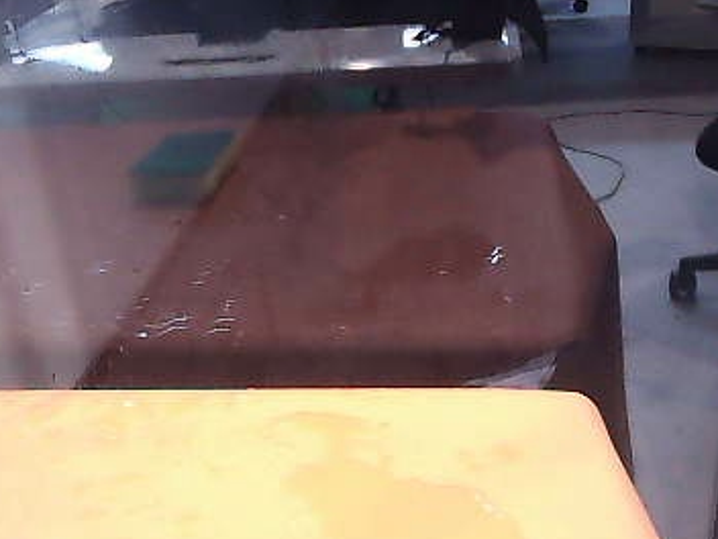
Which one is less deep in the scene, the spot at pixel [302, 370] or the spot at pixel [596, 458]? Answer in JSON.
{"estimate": "spot at pixel [596, 458]"}

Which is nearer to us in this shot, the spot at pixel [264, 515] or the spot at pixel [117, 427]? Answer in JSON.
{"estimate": "spot at pixel [264, 515]"}

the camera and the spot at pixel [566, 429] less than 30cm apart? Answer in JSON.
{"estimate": false}

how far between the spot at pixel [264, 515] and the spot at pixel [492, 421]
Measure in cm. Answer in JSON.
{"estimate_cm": 13.0}

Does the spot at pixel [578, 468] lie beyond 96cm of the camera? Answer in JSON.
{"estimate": false}

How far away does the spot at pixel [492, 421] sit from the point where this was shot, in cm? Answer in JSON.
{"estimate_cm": 47.2}

